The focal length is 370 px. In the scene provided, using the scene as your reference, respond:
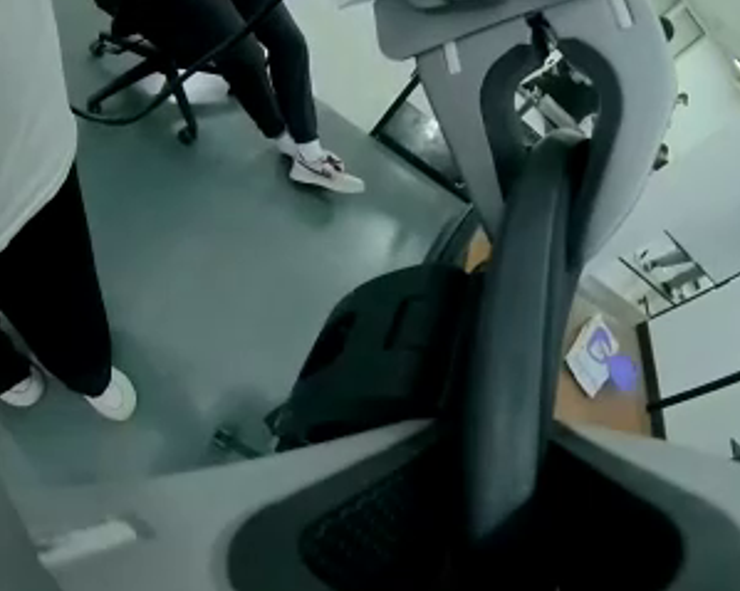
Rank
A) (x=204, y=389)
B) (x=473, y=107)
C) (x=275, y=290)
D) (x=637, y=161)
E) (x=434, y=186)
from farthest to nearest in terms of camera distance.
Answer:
(x=434, y=186) > (x=275, y=290) > (x=204, y=389) > (x=473, y=107) > (x=637, y=161)

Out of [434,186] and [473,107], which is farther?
[434,186]

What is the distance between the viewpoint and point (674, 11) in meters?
3.650

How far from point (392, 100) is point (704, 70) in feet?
20.293

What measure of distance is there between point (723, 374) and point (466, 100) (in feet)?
7.925

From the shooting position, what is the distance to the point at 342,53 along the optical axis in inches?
81.09

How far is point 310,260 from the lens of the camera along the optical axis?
4.500 feet

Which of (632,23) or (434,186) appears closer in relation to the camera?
(632,23)

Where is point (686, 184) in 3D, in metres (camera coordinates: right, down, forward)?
(1.562, -0.531, 1.358)

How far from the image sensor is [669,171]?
1.435 meters

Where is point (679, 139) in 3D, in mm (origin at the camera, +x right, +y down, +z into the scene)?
(5199, -2630, 4540)

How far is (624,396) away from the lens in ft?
2.373

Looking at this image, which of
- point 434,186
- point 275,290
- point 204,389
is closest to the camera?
point 204,389

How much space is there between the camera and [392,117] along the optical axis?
1808 mm

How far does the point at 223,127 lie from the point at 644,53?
1.604 m

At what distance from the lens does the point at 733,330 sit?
152.8cm

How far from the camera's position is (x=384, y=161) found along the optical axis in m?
1.745

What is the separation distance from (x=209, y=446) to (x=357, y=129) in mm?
1451

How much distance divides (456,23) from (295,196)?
1.389 meters

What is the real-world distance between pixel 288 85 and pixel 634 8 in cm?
134.4

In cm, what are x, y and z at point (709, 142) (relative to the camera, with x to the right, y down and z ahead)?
(162.8, -73.1, 121.9)

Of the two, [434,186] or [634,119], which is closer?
[634,119]

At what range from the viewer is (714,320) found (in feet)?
5.530
